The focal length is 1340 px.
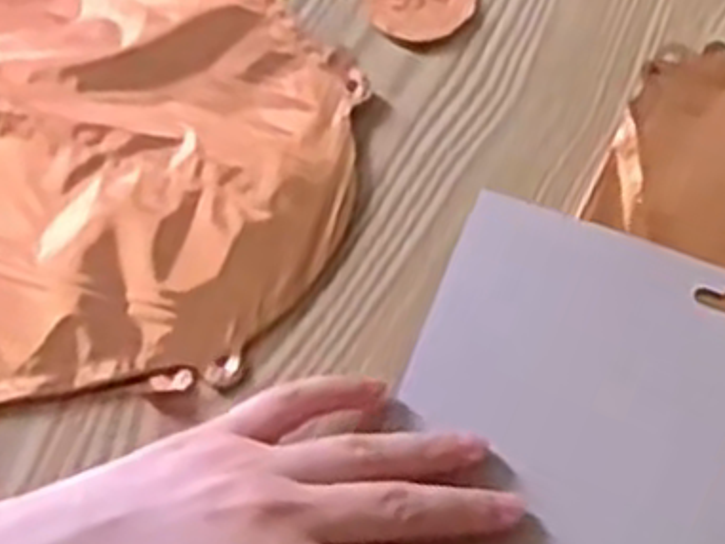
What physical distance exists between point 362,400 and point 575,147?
0.12 metres

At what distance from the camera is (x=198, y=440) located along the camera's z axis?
0.42 meters

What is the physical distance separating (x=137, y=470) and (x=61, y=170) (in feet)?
0.43

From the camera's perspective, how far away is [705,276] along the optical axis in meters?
0.46

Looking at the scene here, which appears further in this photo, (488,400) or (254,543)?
(488,400)

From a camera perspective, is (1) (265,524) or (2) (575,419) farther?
(2) (575,419)

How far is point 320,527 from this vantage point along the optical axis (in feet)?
1.27

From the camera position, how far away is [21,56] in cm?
50.9

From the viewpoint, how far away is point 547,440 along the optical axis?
43.5cm

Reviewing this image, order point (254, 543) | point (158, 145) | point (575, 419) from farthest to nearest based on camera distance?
point (158, 145) > point (575, 419) > point (254, 543)

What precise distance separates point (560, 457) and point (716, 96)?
15.0cm

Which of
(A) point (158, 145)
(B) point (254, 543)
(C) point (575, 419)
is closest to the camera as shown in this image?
(B) point (254, 543)

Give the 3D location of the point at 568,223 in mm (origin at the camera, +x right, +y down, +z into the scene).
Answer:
(72, -17, 468)

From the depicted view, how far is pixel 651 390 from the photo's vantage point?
0.44 meters

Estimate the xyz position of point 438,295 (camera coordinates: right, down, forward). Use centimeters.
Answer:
(2.6, 0.8, 46.2)

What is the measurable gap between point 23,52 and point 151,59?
0.05 m

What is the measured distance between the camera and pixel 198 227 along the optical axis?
472mm

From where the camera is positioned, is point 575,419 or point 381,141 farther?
point 381,141

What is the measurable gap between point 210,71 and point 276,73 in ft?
0.08

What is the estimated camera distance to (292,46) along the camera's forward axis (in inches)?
19.95

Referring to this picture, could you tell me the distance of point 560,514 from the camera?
16.69 inches

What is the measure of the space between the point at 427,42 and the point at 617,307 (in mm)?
127

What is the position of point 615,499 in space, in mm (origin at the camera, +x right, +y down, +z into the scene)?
(82, 73, 426)
